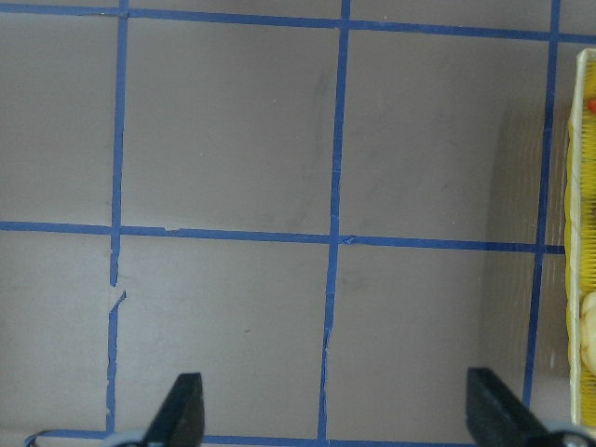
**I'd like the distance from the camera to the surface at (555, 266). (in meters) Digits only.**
0.492

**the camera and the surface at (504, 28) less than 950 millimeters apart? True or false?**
true

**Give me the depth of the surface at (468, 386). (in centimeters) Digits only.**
14.4

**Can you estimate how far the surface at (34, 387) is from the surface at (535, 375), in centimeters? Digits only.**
57.4

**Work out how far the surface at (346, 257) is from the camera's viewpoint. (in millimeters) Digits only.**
486

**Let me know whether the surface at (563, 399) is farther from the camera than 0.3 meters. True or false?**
true

